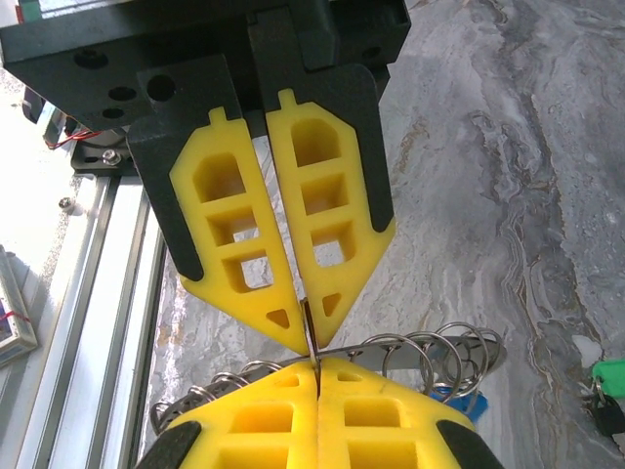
how far is the hand from the green key at pixel 608,371 at the finger tips
Use meters. A rough figure will do.
Answer: 0.25 m.
